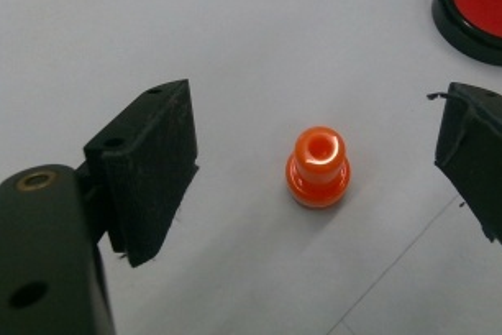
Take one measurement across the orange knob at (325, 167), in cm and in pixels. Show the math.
True size ≈ 2.5 cm
Edge pixels: (286, 167), (350, 167)
Apparent size = 350 - 286 = 64 px
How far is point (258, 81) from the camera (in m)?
0.176
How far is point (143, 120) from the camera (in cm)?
8.5
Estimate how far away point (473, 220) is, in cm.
14.5
